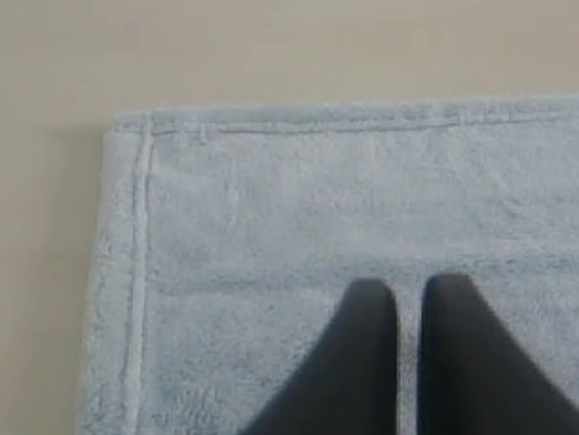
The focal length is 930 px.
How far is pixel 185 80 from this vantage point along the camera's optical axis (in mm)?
555

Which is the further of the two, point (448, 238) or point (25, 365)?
point (448, 238)

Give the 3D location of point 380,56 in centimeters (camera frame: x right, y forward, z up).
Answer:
(5.7, 57.9, 10.1)

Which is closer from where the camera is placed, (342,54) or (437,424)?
(437,424)

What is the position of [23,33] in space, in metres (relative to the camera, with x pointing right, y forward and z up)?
(-0.165, 0.607, 0.116)

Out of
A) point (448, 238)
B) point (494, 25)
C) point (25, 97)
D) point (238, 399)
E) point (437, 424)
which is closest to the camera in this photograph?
point (437, 424)

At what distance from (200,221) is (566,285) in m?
0.170

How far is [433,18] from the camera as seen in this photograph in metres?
0.625

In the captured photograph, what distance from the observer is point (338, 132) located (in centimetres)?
50.5

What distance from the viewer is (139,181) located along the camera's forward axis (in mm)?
471

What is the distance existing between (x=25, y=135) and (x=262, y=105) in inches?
4.88

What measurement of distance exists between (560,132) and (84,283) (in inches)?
10.29

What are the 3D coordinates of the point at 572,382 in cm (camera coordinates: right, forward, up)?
(11.0, 36.0, -6.4)

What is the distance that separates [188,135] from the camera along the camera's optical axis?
50.2 cm

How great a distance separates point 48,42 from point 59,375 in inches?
11.12

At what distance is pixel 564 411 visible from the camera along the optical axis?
8.2 cm

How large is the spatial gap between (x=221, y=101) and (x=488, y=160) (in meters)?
0.158

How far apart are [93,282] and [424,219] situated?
5.90 inches

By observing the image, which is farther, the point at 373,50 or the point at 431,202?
the point at 373,50

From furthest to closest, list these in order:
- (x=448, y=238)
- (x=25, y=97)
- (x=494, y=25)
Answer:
(x=494, y=25)
(x=25, y=97)
(x=448, y=238)

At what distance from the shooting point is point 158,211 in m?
0.452

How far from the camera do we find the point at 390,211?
447 millimetres

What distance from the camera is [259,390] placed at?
0.364m
